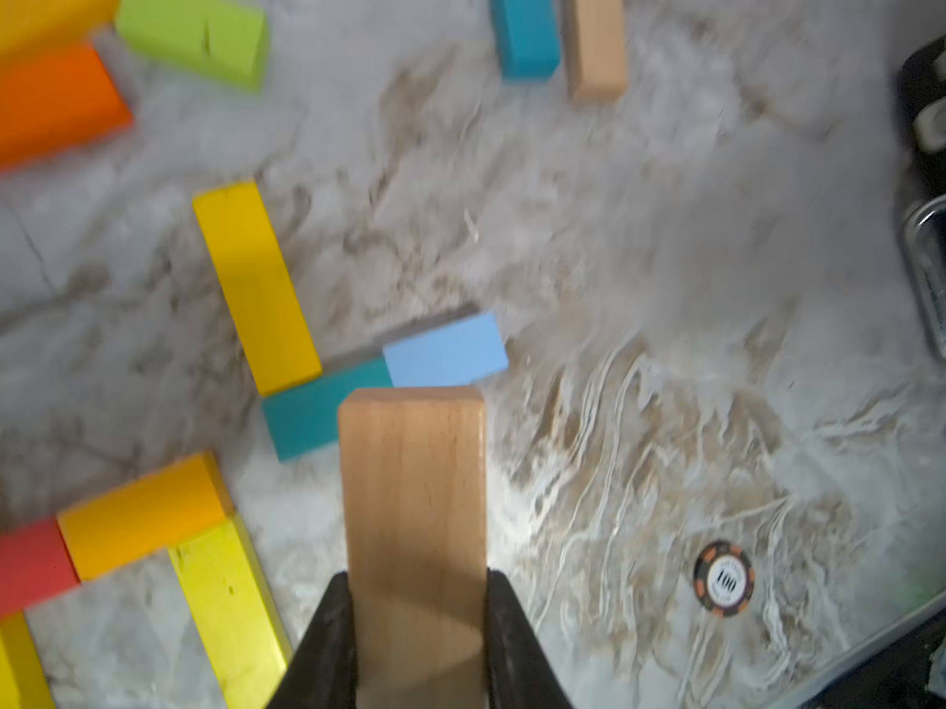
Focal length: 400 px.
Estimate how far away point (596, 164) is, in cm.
23.6
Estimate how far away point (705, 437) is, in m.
0.240
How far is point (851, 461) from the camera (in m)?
0.259
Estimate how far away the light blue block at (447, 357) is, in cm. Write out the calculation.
Real span: about 5.9 cm
Opposite edges: (391, 377), (501, 339)
Span in pixels = sqrt((501 - 391)^2 + (377 - 339)^2) = 116 px
Depth = focal length * real span / span in pixels = 400 * 5.9 / 116 = 20.3 cm
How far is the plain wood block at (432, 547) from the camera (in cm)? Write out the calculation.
Real span: about 2.8 cm
Opposite edges: (347, 549), (485, 547)
Span in pixels = sqrt((485 - 347)^2 + (549 - 547)^2) = 138 px
Depth = focal length * real span / span in pixels = 400 * 2.8 / 138 = 8.1 cm
